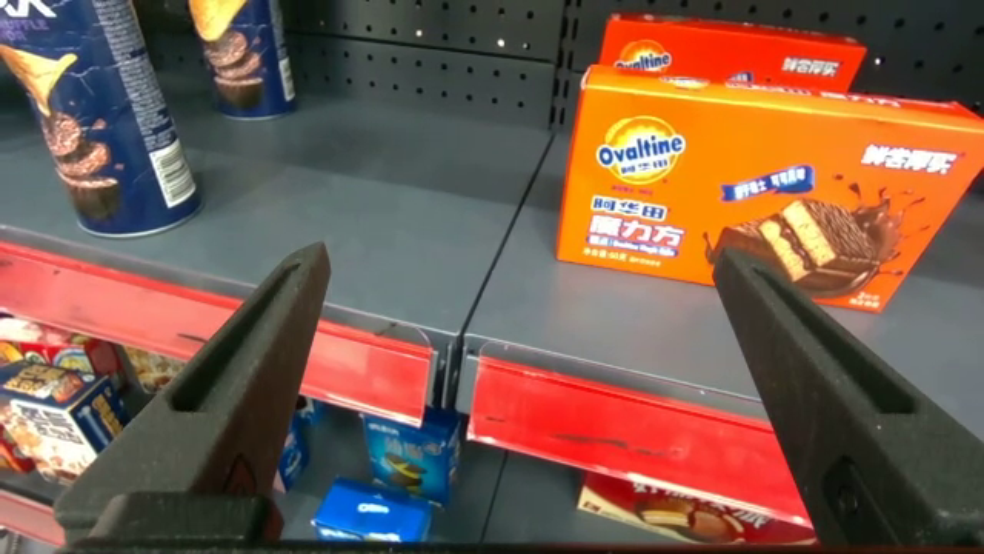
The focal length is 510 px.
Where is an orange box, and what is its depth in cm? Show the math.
Pixel: (811, 177)
Opposite edges: (569, 164), (949, 211)
Size in pixels = sqrt((949 - 569)**2 + (211 - 164)**2) = 383 px
Physical size ~ 17.5 cm
Depth = focal length * physical size / size in pixels = 510 * 17.5 / 383 = 23.3 cm
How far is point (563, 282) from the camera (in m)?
0.275
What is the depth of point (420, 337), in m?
0.247
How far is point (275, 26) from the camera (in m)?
0.417
